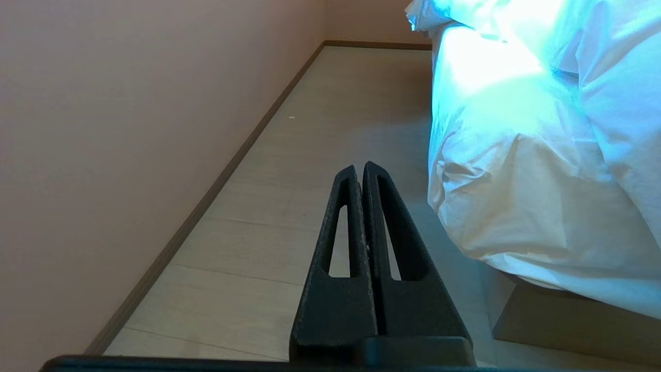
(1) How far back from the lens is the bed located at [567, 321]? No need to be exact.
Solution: 705 millimeters
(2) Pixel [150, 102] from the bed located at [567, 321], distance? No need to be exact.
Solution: 1109 millimeters
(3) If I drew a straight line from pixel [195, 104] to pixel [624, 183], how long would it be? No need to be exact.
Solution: 1062 millimeters
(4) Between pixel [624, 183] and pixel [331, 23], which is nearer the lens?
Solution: pixel [624, 183]
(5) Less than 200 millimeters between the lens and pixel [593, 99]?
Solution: no
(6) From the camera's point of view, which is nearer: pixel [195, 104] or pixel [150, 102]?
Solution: pixel [150, 102]
